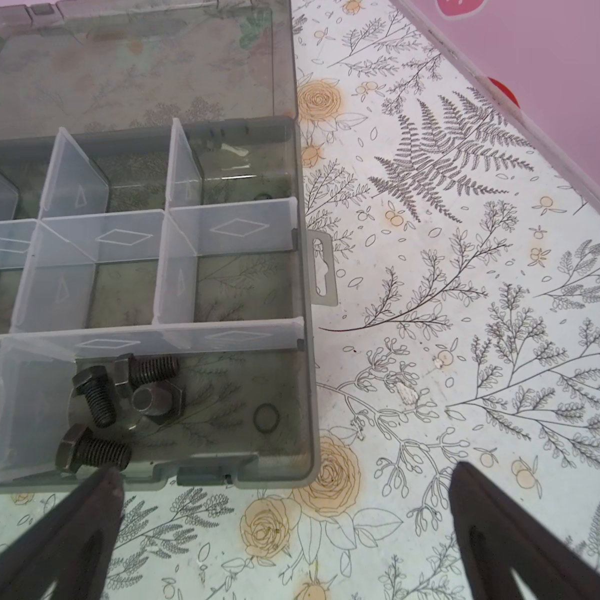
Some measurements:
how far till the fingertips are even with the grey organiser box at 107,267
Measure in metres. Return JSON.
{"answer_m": 0.160}
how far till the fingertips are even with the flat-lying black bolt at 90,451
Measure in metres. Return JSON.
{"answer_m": 0.067}
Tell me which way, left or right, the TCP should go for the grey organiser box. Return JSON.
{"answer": "left"}
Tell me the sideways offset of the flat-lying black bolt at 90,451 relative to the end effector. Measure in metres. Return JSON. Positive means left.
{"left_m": 0.110}
